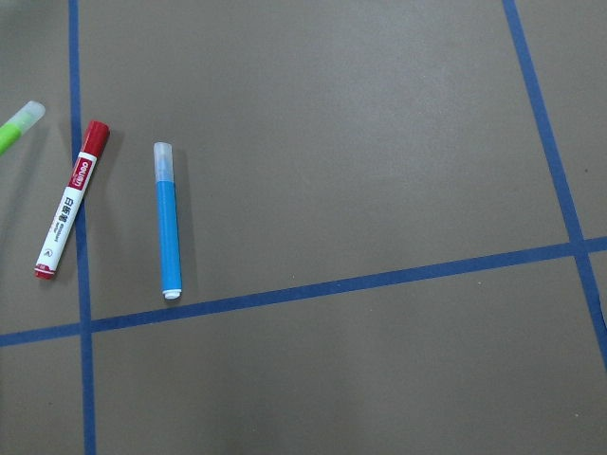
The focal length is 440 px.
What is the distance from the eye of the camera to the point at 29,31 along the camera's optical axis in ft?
1.433

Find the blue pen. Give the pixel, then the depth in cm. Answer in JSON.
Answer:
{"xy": [168, 223], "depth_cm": 36.2}

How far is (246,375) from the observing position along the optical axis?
1.112 feet

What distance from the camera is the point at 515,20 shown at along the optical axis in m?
0.368

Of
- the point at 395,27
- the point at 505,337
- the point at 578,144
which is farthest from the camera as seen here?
the point at 395,27

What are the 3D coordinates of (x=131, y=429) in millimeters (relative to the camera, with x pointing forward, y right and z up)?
(342, -135, -160)

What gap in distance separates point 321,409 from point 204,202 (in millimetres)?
191

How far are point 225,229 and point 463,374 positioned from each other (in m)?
0.215

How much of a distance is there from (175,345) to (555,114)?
355mm

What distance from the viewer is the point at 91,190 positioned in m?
0.391

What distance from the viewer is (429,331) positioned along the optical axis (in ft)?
1.075

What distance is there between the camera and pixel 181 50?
40.8 centimetres

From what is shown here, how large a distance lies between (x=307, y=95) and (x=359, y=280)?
0.166 m

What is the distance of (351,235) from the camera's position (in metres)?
0.350

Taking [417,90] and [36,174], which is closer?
[417,90]

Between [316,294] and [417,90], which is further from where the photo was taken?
[417,90]

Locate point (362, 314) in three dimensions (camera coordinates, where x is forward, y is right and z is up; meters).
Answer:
(0.337, 0.045, -0.068)

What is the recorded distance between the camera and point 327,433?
1.058ft
